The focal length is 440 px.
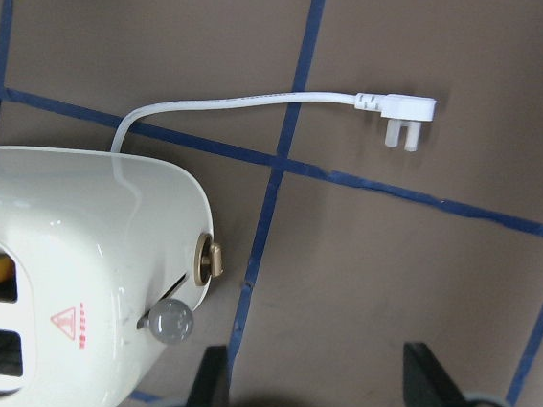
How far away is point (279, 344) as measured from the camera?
39.5 cm

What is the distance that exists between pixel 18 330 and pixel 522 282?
36.4 cm

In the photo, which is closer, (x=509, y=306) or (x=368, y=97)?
(x=368, y=97)

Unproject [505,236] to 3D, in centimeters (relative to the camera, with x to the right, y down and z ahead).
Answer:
(19.1, 2.7, 35.6)

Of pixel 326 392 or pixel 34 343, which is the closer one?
pixel 34 343

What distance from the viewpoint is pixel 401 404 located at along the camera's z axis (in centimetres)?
39.3

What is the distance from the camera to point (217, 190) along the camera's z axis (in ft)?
1.232

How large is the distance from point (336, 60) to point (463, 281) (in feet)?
0.687

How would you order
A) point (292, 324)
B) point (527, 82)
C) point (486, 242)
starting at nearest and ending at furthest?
1. point (527, 82)
2. point (486, 242)
3. point (292, 324)

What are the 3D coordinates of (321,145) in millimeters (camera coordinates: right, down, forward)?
(41, -48, 359)

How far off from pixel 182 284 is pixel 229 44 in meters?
0.191

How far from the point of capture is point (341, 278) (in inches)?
14.88

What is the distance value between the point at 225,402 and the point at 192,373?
291 mm

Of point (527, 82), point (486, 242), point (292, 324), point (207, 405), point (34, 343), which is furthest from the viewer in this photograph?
point (292, 324)

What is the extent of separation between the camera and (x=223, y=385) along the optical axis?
13.4 cm

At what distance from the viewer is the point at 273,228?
376mm

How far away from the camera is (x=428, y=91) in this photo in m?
0.342

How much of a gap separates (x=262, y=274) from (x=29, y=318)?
191 mm

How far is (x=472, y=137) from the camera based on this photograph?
1.131ft

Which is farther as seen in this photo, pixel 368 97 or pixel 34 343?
pixel 368 97

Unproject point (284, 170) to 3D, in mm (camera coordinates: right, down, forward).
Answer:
(11, -27, 366)

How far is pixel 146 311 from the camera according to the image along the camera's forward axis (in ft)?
0.798

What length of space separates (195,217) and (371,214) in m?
0.143
